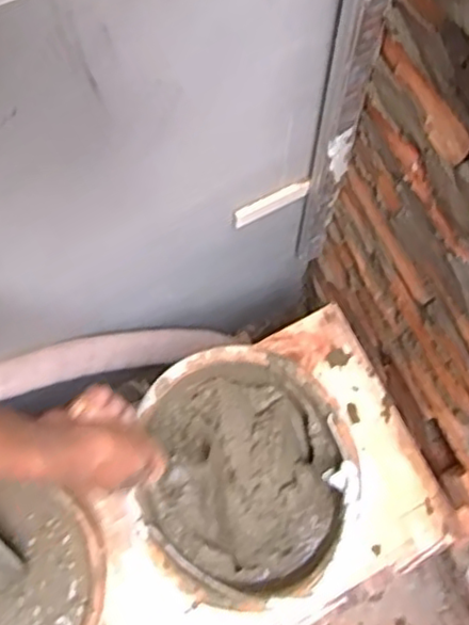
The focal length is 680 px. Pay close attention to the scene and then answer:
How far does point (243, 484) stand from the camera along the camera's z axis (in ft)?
2.481

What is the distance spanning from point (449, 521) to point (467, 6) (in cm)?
69.2

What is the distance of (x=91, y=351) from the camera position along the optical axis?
101.5 centimetres

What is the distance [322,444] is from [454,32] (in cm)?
48.8

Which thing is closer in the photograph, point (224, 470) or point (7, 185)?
point (7, 185)

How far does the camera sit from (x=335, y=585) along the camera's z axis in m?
0.886

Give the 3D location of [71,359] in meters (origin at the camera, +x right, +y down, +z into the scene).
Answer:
(-0.227, 0.062, 0.987)

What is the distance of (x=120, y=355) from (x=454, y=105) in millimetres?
681

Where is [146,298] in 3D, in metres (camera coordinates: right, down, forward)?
(-0.130, -0.025, 1.025)

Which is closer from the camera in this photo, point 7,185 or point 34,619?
point 7,185

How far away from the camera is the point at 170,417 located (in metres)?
0.801

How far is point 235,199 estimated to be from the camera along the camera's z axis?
0.788 metres

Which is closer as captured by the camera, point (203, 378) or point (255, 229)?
point (203, 378)

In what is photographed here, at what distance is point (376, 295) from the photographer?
2.939 feet

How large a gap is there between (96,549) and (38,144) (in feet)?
1.427

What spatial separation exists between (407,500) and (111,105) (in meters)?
0.655

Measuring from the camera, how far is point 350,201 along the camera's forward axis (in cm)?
82.2

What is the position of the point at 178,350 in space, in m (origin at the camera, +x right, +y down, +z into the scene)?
(-0.087, 0.055, 1.096)

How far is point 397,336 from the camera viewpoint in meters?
0.885

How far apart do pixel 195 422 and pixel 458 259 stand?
359 millimetres

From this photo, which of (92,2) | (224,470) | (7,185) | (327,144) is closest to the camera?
(92,2)

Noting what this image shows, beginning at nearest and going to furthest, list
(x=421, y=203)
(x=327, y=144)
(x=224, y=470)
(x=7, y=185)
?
(x=7, y=185) → (x=421, y=203) → (x=327, y=144) → (x=224, y=470)

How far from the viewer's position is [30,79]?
1.421 ft
